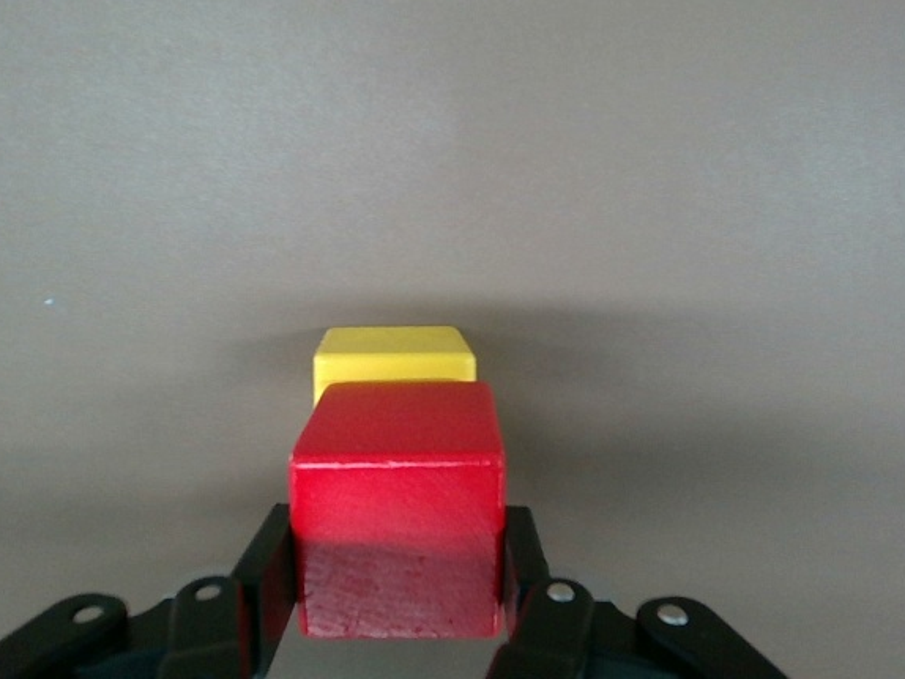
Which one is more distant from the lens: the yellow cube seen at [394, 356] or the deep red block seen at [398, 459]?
yellow cube
